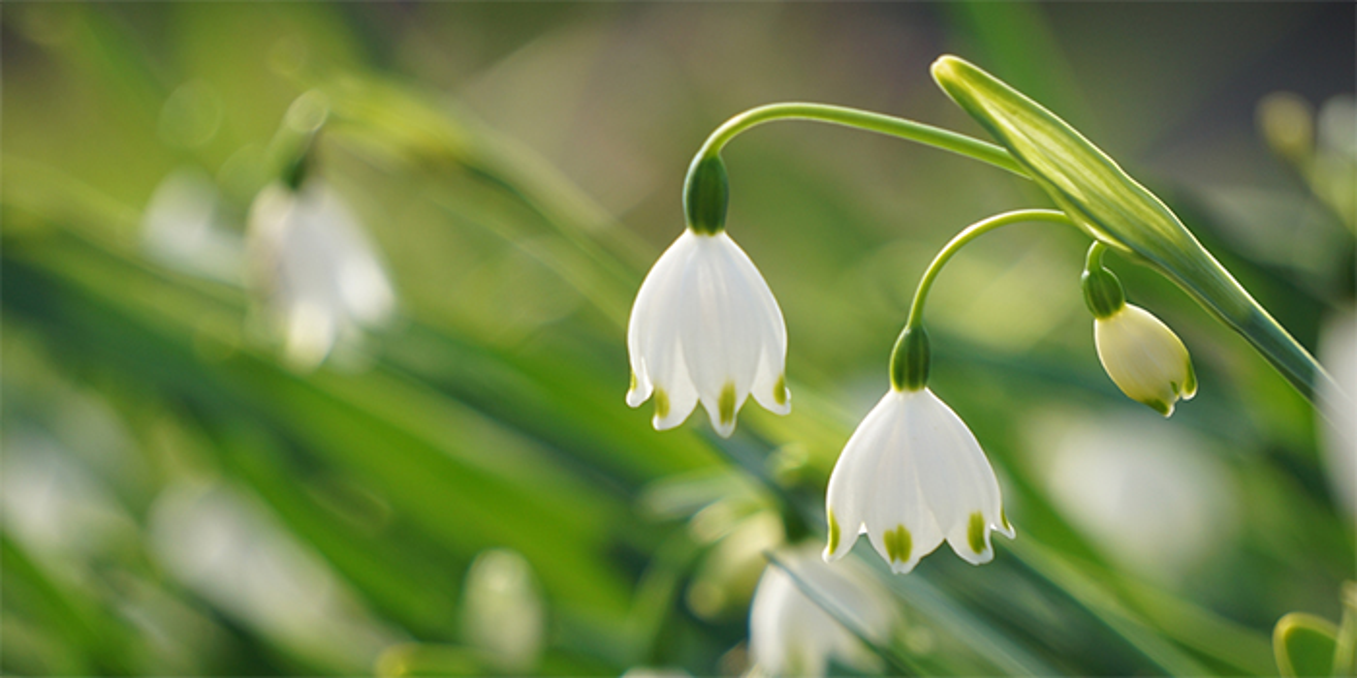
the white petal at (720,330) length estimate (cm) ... 2.1
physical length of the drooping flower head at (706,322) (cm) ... 2.9
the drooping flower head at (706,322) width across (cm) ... 1.6
